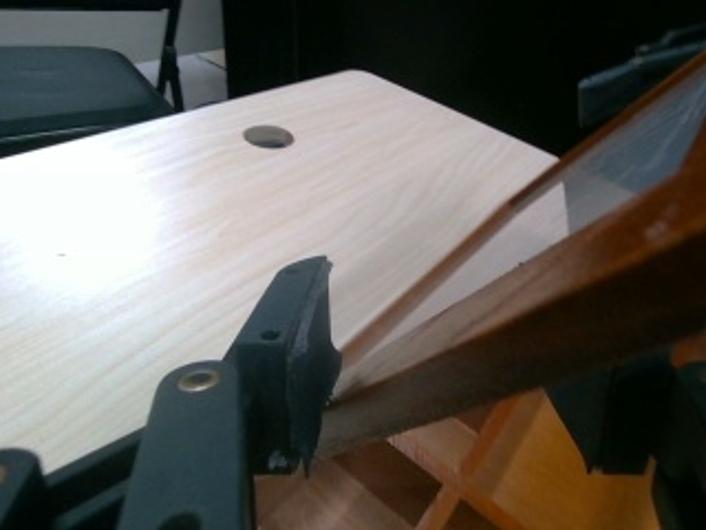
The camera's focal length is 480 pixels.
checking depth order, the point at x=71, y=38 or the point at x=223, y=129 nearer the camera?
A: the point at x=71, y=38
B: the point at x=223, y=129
B

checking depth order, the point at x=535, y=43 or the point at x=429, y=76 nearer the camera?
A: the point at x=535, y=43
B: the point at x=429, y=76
A

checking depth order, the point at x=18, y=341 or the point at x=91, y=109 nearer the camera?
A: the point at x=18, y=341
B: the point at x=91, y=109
A

